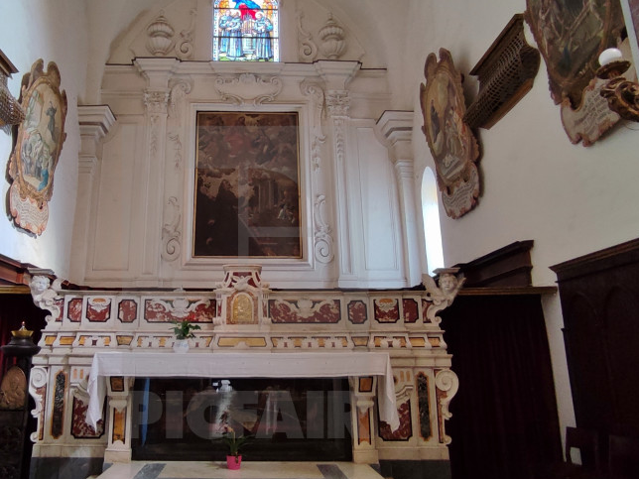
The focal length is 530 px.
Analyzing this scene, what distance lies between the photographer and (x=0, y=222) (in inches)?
257

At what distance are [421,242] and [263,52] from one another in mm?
5123

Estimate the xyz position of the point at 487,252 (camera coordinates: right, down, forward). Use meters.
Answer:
(2.10, 0.16, 7.21)

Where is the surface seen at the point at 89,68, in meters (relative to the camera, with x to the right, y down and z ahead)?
(-4.54, -3.37, 9.96)

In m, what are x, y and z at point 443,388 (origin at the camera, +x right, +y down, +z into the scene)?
(1.18, 1.46, 5.50)

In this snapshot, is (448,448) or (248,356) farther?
(448,448)

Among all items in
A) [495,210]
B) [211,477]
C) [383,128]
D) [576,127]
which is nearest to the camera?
[211,477]

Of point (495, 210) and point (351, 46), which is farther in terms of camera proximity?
point (351, 46)

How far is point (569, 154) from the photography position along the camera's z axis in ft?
18.1

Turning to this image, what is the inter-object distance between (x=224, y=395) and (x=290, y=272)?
4.51 m

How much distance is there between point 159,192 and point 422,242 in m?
4.96

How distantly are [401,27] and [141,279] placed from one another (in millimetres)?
6997

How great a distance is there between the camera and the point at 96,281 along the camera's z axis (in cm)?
926

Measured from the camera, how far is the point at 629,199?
468 centimetres

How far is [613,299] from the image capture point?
16.3ft

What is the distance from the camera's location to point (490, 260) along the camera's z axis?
692 cm

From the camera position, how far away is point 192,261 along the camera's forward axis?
31.2ft

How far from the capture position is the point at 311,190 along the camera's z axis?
10.3 meters

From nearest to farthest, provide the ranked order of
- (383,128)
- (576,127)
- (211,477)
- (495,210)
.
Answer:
(211,477) < (576,127) < (495,210) < (383,128)

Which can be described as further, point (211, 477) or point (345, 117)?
point (345, 117)

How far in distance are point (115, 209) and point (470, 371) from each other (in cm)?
678

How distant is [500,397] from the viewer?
614cm

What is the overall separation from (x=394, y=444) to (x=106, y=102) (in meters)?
8.47
